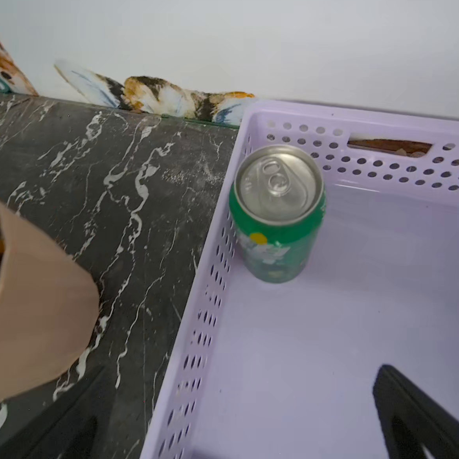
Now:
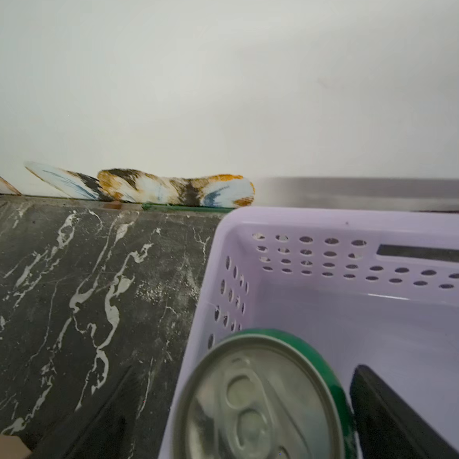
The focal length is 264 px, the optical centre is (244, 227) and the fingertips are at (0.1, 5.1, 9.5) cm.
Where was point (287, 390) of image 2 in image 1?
[295, 167]
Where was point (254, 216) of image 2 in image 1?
[270, 106]
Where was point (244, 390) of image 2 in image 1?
[273, 167]
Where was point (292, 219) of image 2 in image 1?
[296, 110]
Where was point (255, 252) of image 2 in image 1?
[265, 140]
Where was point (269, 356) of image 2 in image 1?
[286, 156]
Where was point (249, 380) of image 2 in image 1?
[276, 164]
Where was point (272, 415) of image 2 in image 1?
[288, 175]
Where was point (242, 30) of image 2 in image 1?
out of view
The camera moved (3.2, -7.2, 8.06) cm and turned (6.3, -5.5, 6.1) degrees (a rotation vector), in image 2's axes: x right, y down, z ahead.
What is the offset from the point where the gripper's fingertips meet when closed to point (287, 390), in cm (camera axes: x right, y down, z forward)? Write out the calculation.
Match in image 1: (295, 167)
Lens distortion: small, but non-square pixels can throw off triangulation
Estimated depth ≈ 8.8 cm
Right of the camera ≈ 1.4 cm
Down from the camera ≈ 5.1 cm
Offset = (right, down, depth) - fingertips = (1.4, 5.1, 8.8) - (0.1, 5.1, 9.5) = (1.3, 0.0, -0.7) cm
Would closing now pinch that exact spot? yes
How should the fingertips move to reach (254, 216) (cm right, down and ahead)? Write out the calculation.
Match in image 1: (270, 106)
Lens distortion: small, but non-square pixels can throw off triangulation
Estimated depth ≈ 16.7 cm
Right of the camera = (x - centre x) × depth / focal length = (254 - 244) × 16.7 / 264 = 0.6 cm
Down from the camera = (y - centre y) × depth / focal length = (216 - 227) × 16.7 / 264 = -0.7 cm
Offset = (right, down, depth) - fingertips = (0.6, -0.7, 16.7) - (0.1, 5.1, 9.5) = (0.5, -5.8, 7.2) cm
Would closing now pinch that exact spot? no
